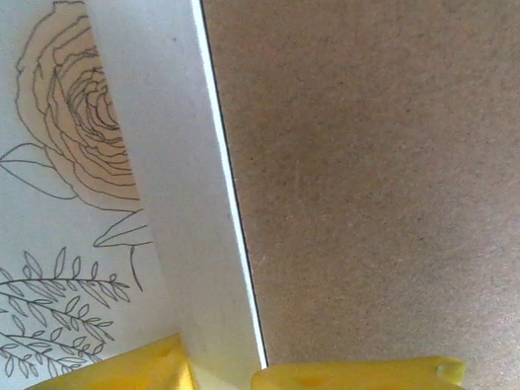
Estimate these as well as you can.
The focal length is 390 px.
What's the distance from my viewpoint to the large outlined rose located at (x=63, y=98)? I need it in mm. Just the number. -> 72
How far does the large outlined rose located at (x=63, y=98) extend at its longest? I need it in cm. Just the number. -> 3.6
